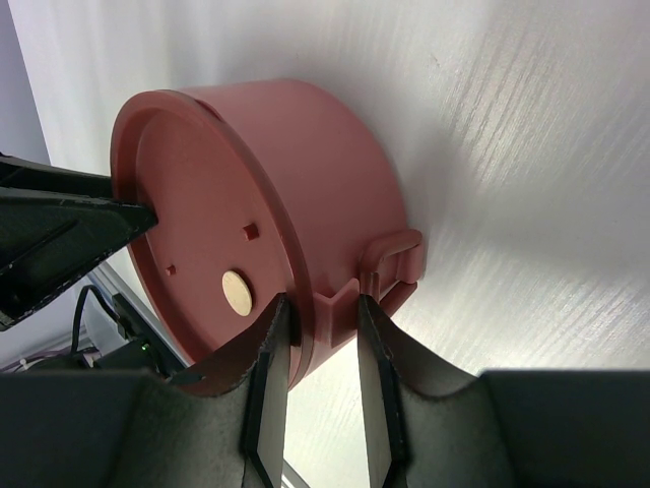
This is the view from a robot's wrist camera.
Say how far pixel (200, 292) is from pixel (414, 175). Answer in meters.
About 0.121 meters
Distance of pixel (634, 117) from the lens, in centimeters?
About 11.1 centimeters
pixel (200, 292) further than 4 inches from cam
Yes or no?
Yes
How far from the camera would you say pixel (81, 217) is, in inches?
About 7.5 inches
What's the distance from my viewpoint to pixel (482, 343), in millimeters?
About 172 millimeters
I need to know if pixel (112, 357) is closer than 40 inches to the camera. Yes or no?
Yes
